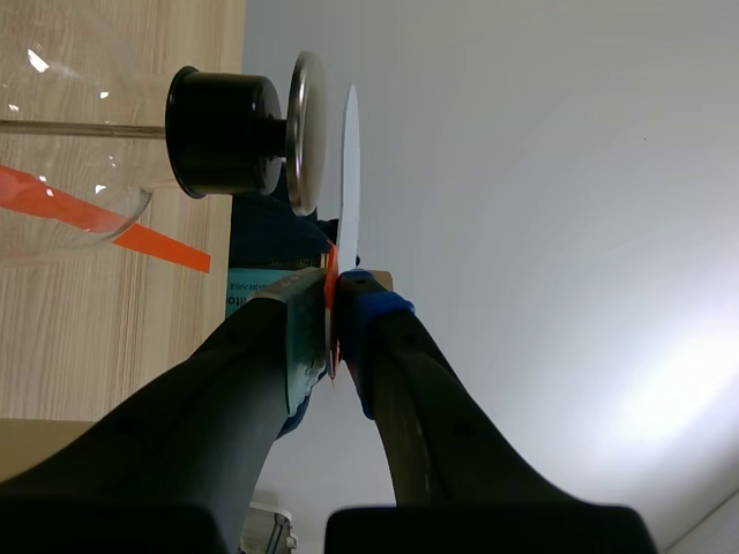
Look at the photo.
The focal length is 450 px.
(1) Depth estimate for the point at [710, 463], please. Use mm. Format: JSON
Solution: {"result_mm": 1655}
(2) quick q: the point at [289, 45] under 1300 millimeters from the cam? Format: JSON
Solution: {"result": true}
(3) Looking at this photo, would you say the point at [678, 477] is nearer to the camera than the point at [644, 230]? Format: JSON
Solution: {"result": false}
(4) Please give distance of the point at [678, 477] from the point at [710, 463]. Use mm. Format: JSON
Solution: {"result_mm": 131}
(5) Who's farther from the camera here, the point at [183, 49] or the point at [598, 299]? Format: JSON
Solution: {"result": "point at [598, 299]"}
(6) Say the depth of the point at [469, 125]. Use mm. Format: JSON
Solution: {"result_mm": 962}
